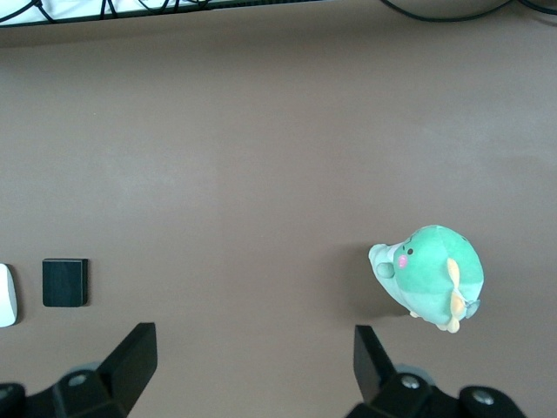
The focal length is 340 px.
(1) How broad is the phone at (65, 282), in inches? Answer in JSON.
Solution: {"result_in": 3.1}
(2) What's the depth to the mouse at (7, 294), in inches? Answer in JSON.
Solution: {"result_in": 23.1}
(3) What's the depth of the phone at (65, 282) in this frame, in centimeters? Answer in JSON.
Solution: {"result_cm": 58.5}
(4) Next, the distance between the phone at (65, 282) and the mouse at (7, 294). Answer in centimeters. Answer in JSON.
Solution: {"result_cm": 10.5}
